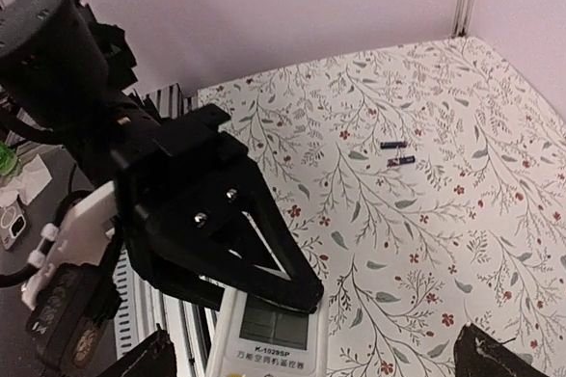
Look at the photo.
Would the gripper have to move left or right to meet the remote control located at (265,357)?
Left
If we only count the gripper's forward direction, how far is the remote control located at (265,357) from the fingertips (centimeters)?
1.5 cm
